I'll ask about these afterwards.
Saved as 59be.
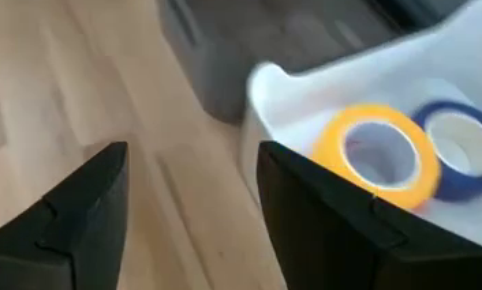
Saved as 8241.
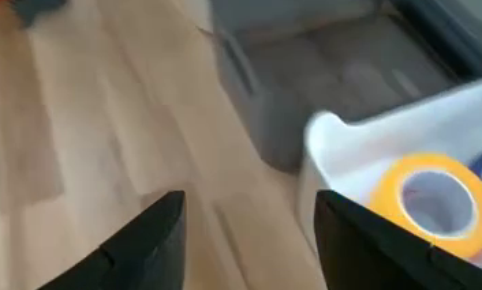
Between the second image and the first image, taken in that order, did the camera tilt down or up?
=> down
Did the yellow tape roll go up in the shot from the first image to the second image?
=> no
